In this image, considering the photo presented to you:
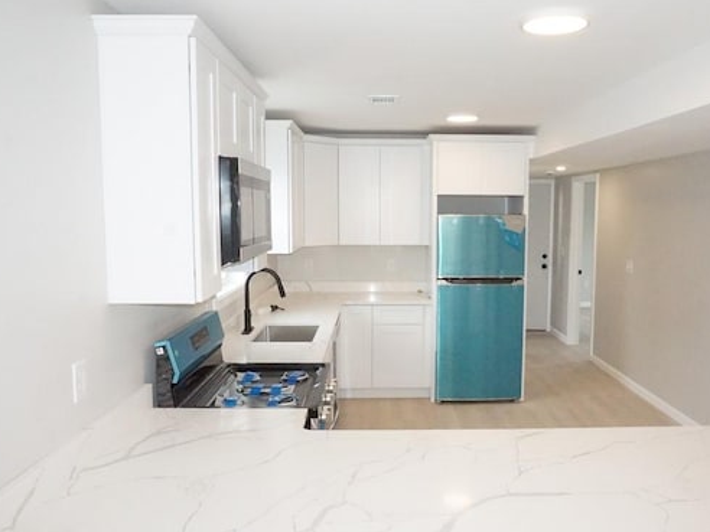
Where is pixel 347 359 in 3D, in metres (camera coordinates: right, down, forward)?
(-0.06, 0.74, 4.90)

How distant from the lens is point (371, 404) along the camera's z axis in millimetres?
4836

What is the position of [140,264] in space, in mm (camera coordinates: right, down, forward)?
(-642, -4, 1915)

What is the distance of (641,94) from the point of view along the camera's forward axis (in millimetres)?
2688

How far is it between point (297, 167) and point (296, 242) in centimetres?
54

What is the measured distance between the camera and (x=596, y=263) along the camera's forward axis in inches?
237

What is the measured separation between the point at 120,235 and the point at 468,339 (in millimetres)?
3278

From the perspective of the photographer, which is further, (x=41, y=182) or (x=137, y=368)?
(x=137, y=368)

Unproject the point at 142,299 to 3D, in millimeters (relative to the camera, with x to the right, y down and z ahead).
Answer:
(-642, 101, 1925)

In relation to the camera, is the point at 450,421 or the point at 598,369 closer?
the point at 450,421

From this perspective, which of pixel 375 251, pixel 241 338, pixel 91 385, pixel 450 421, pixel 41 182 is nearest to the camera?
pixel 41 182

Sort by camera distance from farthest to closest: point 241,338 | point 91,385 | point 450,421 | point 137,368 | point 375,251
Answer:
point 375,251 > point 450,421 > point 241,338 > point 137,368 > point 91,385

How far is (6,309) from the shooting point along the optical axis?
4.74 ft

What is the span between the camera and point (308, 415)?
88.1 inches

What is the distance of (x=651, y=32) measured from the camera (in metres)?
2.08

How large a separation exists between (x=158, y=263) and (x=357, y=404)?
3.20m

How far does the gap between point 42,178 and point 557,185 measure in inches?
266

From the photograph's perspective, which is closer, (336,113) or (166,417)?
(166,417)

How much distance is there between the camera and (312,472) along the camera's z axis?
1.62 meters

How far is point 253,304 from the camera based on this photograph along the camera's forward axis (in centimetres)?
447

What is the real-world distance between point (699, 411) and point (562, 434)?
2822mm

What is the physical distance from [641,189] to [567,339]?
7.99ft

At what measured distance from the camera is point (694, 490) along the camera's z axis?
1.47 meters
